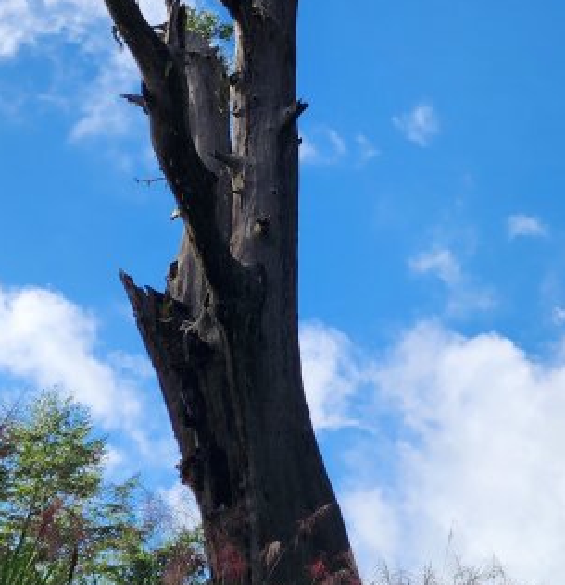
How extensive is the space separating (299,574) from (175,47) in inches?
146

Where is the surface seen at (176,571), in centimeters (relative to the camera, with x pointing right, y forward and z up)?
(-52, 567, -138)

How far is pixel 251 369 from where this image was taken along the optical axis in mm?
7592

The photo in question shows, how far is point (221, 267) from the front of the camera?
24.5 feet

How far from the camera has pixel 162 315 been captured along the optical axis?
7.88 metres

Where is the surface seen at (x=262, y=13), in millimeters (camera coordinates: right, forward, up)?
(-170, 8644, 2236)

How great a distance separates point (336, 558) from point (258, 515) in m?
0.58

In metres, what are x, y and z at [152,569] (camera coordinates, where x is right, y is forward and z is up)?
(-0.73, 6.52, -1.57)

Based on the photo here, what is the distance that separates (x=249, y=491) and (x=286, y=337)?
1.13 metres

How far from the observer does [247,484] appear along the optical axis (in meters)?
7.41

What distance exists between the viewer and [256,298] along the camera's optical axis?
303 inches

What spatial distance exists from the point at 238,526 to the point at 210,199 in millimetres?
2155

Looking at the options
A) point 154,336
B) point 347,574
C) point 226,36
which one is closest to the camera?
point 347,574

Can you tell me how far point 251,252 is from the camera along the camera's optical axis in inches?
317

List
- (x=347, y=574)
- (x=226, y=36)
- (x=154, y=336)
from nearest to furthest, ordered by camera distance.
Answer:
(x=347, y=574), (x=154, y=336), (x=226, y=36)

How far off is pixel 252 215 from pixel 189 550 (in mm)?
3069

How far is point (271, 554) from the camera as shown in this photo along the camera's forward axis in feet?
21.6

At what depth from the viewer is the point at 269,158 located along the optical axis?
8.40m

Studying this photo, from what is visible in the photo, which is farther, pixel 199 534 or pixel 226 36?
pixel 226 36

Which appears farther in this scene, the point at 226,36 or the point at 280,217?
the point at 226,36

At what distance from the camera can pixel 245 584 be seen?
712cm

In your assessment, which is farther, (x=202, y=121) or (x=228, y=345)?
(x=202, y=121)

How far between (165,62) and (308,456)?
2823 mm
